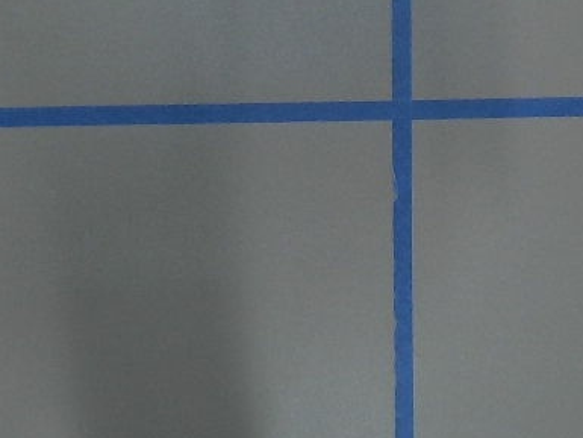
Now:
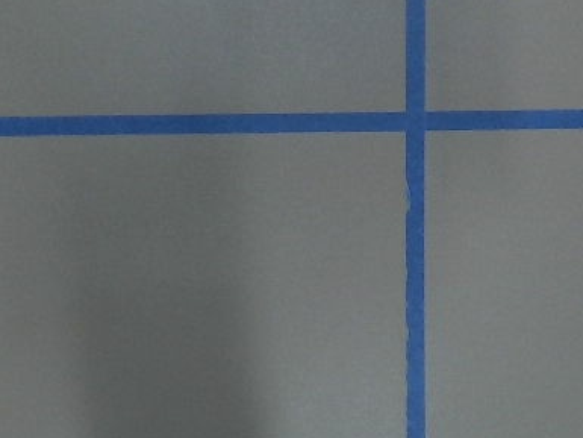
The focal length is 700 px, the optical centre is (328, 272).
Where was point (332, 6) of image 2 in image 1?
out of view
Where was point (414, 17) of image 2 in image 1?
[400, 5]
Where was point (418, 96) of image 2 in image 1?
[405, 84]
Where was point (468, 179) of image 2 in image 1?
[456, 168]
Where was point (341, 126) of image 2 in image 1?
[327, 116]
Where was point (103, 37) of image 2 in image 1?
[86, 26]
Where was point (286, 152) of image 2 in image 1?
[272, 142]
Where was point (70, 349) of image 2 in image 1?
[55, 342]
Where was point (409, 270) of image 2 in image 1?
[397, 261]
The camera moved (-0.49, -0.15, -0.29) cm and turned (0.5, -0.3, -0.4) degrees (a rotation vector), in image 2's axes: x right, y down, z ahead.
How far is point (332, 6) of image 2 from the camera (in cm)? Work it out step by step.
In image 1: out of view, so can't triangulate
Depth ~ 36.0 cm
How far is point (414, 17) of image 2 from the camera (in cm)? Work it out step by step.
In image 1: (400, 5)
Lens distortion: small
Without the rotation = (400, 5) rotated by (-0.5, 0.3, 0.4) degrees = (405, 12)
Parallax in x = 405 - 414 = -9 px, too small to triangulate
Depth ~ 35.9 cm
